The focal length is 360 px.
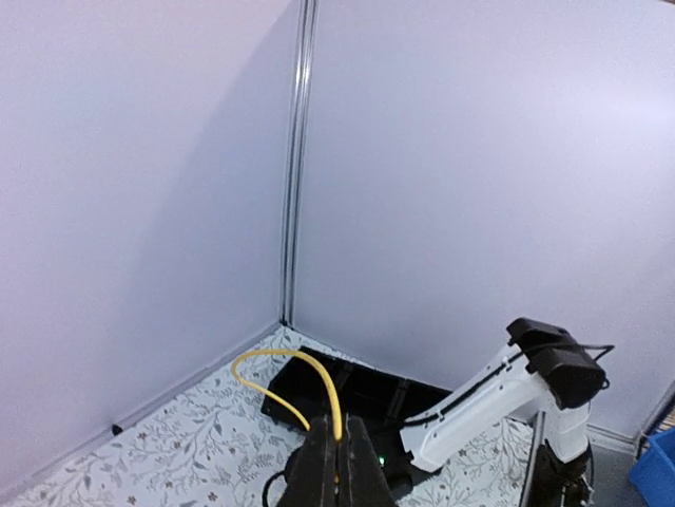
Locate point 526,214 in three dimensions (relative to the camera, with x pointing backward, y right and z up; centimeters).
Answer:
(-63.9, 37.8, 6.7)

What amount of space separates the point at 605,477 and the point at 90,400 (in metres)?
1.047

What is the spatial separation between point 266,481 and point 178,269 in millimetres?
426

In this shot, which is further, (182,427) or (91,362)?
(182,427)

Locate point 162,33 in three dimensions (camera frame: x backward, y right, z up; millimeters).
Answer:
(-465, -278, 349)

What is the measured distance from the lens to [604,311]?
592 mm

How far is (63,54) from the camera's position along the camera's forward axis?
344 mm

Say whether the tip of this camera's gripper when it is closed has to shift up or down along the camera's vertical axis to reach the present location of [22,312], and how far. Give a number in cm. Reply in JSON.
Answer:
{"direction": "down", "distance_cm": 4.2}

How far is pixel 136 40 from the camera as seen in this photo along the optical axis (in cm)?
43.3

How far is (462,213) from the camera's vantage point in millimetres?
708

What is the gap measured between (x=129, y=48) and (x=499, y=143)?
0.671 meters

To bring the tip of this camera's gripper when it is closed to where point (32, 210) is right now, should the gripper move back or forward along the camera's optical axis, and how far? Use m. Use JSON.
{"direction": "forward", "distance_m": 0.283}

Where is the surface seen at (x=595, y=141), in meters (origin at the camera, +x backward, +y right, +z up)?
(-0.529, 0.485, 0.201)

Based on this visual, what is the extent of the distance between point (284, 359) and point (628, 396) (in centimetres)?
83.4

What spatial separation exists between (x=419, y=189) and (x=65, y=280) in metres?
0.687

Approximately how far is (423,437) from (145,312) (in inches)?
20.68

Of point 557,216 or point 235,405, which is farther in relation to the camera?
point 235,405

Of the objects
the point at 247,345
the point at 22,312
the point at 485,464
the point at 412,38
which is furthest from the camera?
the point at 247,345

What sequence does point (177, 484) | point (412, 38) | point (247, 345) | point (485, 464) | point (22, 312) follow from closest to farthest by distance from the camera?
1. point (22, 312)
2. point (177, 484)
3. point (485, 464)
4. point (412, 38)
5. point (247, 345)

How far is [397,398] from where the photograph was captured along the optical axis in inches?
25.62

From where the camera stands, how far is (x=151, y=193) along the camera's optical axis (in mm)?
557

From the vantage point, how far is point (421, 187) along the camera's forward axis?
73.8 cm

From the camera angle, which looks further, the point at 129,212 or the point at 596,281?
the point at 596,281

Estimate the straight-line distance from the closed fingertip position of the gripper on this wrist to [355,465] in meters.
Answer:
0.027

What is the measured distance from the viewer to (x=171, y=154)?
0.569 metres

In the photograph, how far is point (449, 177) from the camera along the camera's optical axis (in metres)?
0.702

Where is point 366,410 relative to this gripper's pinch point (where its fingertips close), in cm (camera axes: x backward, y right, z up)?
(-59.0, 6.4, -27.7)
